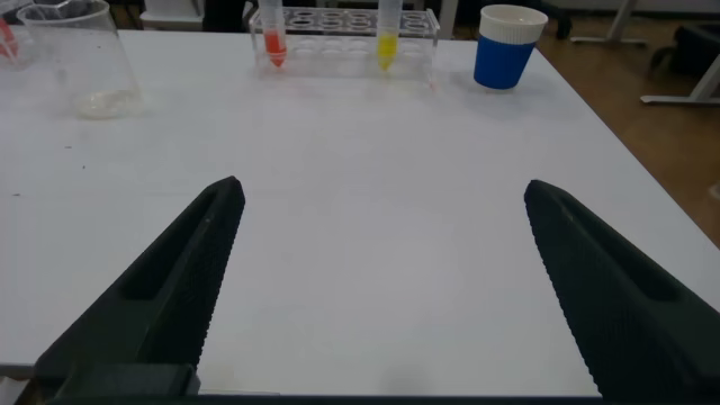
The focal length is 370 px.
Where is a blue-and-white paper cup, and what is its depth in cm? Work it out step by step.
Pixel: (511, 23)
Endpoints: (478, 44), (531, 50)
Size in pixels = sqrt((531 - 478)^2 + (50 - 44)^2) = 53 px
Physical size ≈ 6.3 cm
Depth = focal length * physical size / size in pixels = 370 * 6.3 / 53 = 44.0 cm
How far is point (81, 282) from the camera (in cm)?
25.7
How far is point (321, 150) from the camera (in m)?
0.38
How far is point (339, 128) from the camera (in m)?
0.41
